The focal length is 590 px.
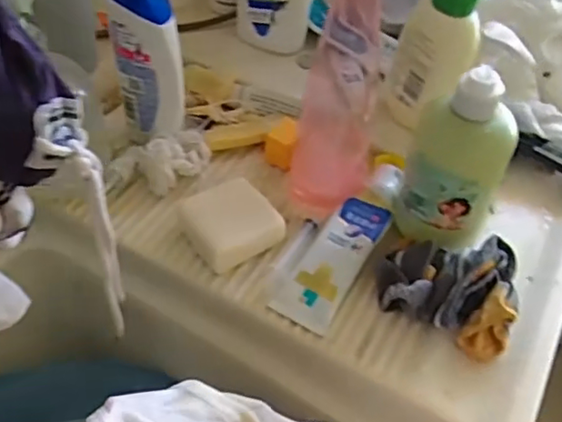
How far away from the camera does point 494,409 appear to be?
399 mm

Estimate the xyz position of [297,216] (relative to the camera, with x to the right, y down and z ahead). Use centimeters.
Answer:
(1.4, 0.4, 50.3)

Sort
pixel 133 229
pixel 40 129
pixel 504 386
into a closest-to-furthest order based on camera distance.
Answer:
pixel 40 129, pixel 504 386, pixel 133 229

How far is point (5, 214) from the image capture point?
0.313 m

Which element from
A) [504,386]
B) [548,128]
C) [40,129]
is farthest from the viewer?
[548,128]

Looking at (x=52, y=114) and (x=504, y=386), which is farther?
(x=504, y=386)

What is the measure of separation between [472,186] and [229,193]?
0.189m

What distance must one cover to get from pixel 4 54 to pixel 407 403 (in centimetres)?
33.1

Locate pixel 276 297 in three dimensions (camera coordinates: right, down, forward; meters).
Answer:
(-0.003, 0.065, 0.444)

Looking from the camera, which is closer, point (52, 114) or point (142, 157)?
point (52, 114)

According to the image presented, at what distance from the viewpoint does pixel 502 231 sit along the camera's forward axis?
51.9cm

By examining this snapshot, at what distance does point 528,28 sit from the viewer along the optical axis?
1.719ft

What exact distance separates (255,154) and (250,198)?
82 millimetres

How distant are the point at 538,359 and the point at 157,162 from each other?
0.333 m

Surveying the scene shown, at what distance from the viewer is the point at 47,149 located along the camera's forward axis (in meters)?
0.284

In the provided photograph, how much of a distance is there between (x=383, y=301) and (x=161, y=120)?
246 mm

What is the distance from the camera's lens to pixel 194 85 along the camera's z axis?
0.590 m

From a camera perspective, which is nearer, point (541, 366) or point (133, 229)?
point (541, 366)

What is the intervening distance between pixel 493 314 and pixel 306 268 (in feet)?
0.456

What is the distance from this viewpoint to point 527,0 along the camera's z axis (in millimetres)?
522

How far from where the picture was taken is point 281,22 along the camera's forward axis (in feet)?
1.956

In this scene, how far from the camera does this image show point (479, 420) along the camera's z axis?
1.296 feet

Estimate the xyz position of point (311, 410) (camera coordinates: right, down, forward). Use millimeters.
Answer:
(24, 157, 465)
